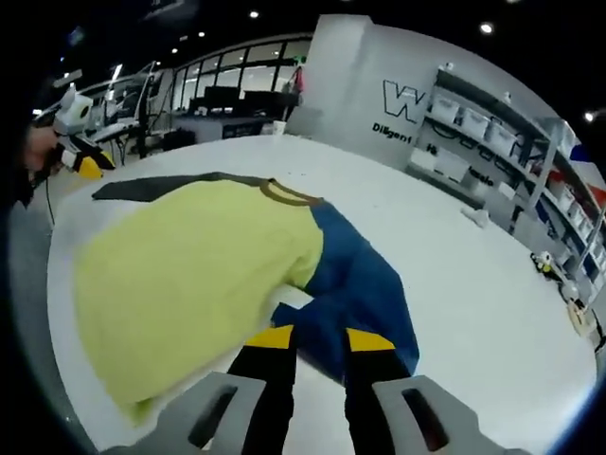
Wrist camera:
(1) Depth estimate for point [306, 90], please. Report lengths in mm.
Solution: It's 2134 mm away.
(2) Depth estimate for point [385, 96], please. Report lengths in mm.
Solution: It's 1952 mm away.
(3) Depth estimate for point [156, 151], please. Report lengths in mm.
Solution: It's 2711 mm away.
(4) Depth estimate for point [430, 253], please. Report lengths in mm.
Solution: It's 329 mm away.
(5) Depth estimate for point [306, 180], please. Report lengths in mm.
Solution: It's 477 mm away.
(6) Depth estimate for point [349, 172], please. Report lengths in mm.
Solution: It's 634 mm away.
